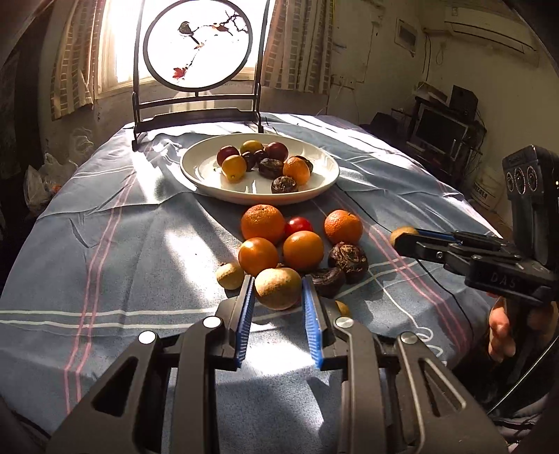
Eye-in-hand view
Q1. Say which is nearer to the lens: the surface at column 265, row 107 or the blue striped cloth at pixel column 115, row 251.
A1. blue striped cloth at pixel column 115, row 251

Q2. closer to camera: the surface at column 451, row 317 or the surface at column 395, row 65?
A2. surface at column 451, row 317

